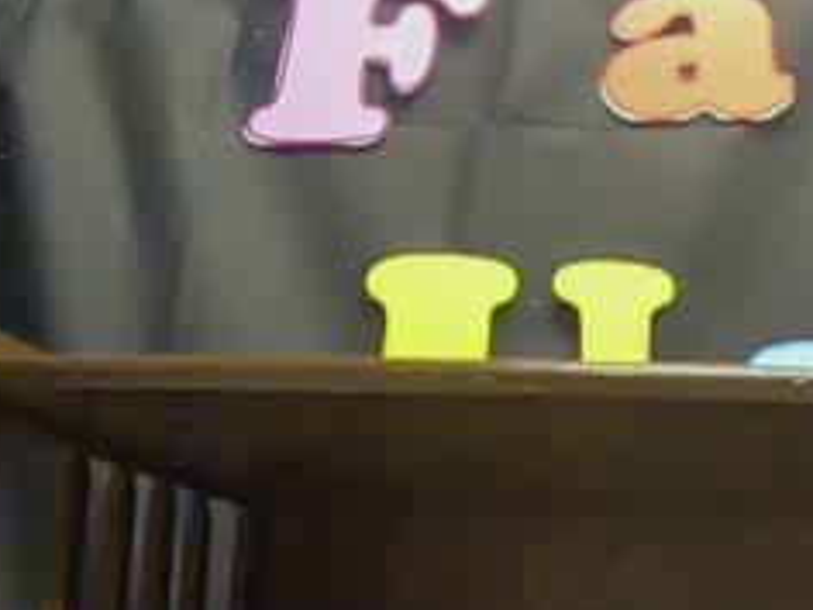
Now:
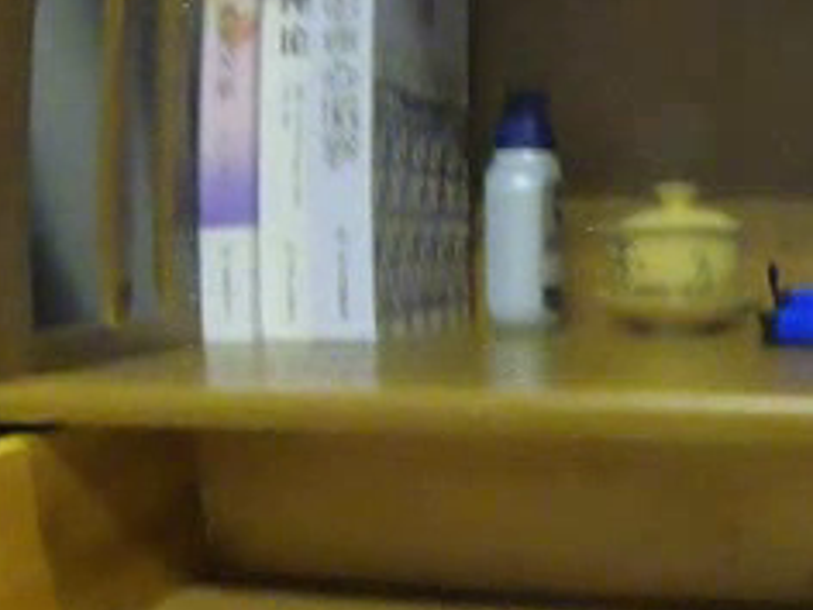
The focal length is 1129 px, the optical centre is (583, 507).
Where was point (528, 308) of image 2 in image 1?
out of view
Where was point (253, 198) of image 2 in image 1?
out of view
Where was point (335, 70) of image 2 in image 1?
out of view
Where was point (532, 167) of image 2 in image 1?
out of view
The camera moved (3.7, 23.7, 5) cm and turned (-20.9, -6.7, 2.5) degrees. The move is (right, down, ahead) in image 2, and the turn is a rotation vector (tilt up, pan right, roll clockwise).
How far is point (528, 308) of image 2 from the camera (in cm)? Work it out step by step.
Same point in image 1: out of view, so can't triangulate
Estimated depth: about 56.3 cm
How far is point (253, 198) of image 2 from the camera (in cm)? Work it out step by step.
Same point in image 1: out of view, so can't triangulate
Estimated depth: about 51.5 cm
